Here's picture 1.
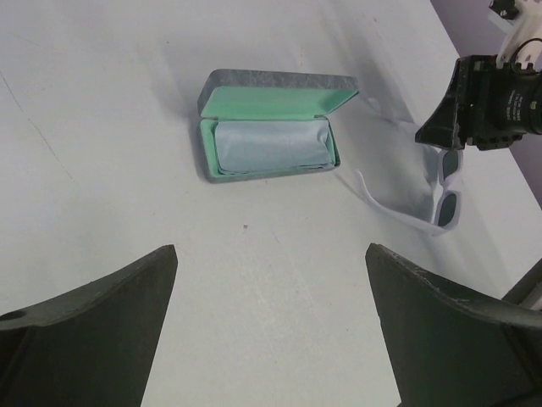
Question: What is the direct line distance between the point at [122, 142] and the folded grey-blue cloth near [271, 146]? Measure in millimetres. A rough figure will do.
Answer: 154

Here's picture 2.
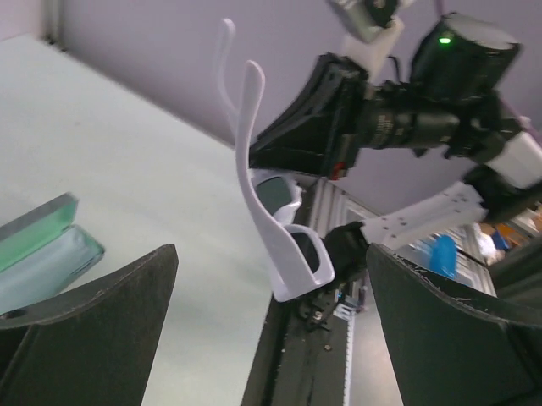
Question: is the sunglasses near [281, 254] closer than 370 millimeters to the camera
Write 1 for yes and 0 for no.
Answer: 1

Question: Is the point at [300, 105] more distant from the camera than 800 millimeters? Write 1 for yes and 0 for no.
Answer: 0

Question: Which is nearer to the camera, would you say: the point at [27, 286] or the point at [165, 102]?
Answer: point at [27, 286]

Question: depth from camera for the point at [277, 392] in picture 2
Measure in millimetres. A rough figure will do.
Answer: 475

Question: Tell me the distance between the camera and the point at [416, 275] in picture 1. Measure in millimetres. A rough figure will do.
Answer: 103

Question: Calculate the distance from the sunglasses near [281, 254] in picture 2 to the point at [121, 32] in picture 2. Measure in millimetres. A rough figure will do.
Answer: 774

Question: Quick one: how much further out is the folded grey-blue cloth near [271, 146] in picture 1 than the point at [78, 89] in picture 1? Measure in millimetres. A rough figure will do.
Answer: 68

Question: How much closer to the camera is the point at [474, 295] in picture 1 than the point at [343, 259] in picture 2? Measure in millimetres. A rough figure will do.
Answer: 455

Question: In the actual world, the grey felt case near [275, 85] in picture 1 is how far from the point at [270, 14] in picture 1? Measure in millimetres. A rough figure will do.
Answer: 192

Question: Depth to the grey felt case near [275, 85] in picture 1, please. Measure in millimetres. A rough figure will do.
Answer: 299

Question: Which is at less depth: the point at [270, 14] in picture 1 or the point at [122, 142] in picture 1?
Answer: point at [122, 142] in picture 1

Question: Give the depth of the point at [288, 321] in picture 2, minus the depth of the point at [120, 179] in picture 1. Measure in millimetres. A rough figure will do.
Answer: 257

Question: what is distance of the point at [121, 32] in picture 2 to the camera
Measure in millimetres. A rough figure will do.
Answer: 749

